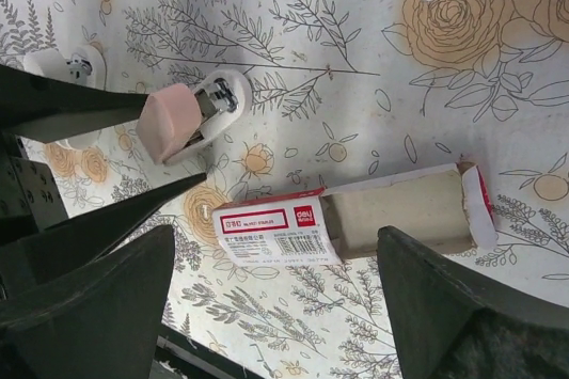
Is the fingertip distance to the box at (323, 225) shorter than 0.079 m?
yes
